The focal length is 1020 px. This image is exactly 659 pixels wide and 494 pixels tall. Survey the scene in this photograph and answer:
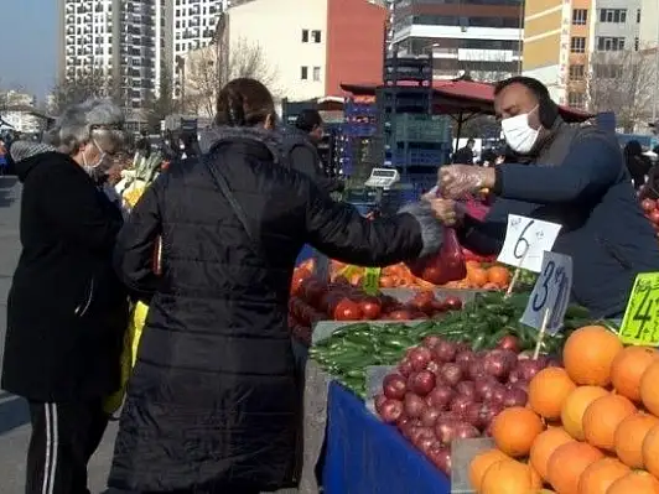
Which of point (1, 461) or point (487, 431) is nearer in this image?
point (487, 431)

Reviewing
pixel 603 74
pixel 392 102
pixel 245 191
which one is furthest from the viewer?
pixel 603 74

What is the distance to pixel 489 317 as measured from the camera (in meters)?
4.04

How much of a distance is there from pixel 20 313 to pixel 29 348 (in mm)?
141

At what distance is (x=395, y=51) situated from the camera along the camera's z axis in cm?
1499

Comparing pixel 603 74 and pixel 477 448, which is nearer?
pixel 477 448

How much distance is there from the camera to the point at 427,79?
14.4m

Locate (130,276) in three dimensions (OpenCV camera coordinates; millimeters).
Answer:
(-625, 93, 3242)

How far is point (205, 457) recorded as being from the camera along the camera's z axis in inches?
123

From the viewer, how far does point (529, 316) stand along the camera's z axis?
3.42 metres

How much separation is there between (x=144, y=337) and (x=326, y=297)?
2.05m

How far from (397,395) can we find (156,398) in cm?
88

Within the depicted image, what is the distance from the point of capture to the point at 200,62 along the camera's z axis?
233 ft

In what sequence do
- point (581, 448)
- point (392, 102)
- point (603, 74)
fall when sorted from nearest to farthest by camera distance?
point (581, 448)
point (392, 102)
point (603, 74)

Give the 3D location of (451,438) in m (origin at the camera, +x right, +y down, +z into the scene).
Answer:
(0.37, 0.59, 3.12)

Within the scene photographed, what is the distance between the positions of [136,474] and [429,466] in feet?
2.97

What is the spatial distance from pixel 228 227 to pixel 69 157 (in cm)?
114

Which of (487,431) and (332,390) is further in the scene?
(332,390)

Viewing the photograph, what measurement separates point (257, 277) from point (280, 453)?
1.90ft

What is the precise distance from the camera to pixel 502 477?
256cm

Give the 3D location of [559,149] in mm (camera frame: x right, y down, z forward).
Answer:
(854, -364, 3787)

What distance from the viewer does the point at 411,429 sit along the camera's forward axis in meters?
3.38

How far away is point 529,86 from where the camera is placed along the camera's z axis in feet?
12.7
